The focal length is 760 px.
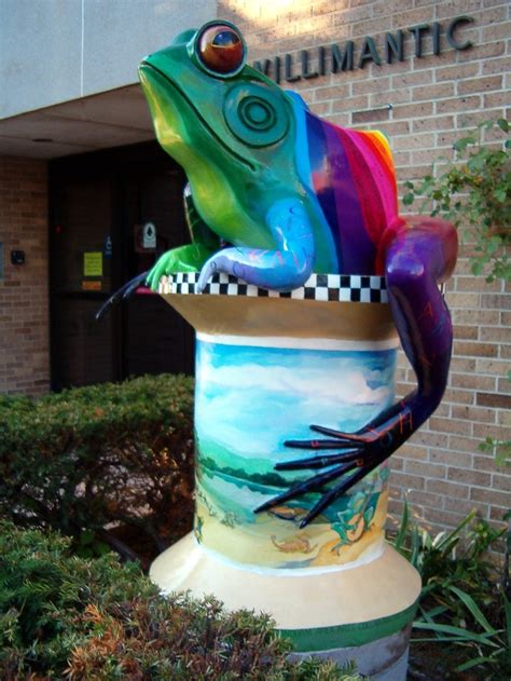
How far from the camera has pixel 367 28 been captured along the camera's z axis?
168 inches

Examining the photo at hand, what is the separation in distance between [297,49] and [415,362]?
315 cm

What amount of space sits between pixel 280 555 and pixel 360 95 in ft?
9.81

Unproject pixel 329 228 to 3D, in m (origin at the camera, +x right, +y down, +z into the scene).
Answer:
(0.20, -0.31, 2.08)

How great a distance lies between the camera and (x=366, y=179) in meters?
2.14

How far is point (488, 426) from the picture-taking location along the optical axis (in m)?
3.94

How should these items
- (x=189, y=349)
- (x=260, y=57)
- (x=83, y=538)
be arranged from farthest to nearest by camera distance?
1. (x=189, y=349)
2. (x=260, y=57)
3. (x=83, y=538)

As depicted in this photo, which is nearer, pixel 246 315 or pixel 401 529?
pixel 246 315

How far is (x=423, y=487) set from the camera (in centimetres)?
420

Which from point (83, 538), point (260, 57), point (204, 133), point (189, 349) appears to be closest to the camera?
point (204, 133)

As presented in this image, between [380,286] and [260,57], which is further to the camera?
[260,57]

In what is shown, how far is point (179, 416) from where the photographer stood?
12.6ft

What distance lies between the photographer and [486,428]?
3943 millimetres

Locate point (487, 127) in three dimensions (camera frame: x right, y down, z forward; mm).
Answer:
(1144, -1046, 3742)

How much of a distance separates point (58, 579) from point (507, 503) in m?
2.74

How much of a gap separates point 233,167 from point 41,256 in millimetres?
7851

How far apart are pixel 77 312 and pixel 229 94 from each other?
295 inches

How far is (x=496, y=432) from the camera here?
12.8 feet

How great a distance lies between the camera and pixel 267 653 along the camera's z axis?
4.91 feet

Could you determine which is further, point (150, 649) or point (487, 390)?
point (487, 390)

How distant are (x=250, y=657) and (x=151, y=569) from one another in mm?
1122

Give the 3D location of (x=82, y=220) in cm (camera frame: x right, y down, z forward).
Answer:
(-205, -142, 900)

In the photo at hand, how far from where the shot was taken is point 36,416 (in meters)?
3.52
